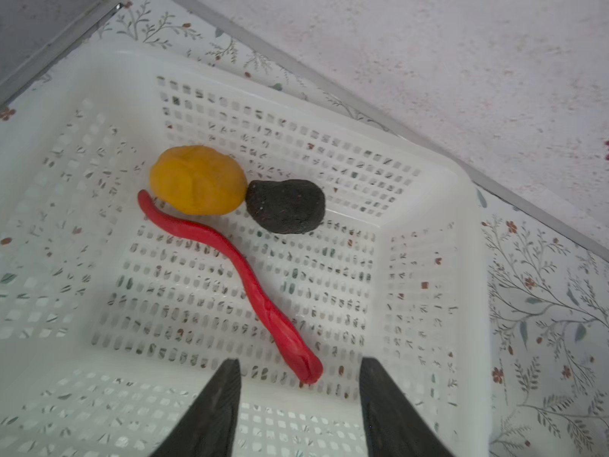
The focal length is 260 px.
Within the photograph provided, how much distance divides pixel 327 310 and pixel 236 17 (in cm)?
41.5

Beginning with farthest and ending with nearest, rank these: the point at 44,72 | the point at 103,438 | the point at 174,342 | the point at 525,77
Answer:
the point at 525,77 > the point at 44,72 > the point at 174,342 > the point at 103,438

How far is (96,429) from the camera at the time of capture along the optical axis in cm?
16.3

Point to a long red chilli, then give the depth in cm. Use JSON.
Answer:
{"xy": [241, 269], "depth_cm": 24.9}

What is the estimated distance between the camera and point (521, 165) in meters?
0.397

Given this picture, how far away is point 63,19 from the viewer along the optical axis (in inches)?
11.92

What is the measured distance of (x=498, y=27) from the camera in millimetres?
280

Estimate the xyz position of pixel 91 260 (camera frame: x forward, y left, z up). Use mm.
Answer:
(231, 196, -27)

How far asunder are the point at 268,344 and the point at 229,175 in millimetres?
159

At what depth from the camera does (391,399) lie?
0.229 ft

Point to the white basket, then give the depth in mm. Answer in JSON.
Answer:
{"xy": [431, 221], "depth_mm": 258}

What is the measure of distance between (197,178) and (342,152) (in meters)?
0.133

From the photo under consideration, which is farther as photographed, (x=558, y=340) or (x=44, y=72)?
(x=558, y=340)

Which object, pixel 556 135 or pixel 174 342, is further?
pixel 556 135

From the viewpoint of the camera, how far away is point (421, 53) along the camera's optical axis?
12.88 inches

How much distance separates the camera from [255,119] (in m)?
0.228

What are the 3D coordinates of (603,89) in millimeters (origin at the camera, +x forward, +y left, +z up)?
(288, -330, 144)

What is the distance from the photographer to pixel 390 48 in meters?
0.337

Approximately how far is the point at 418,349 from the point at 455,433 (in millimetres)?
58
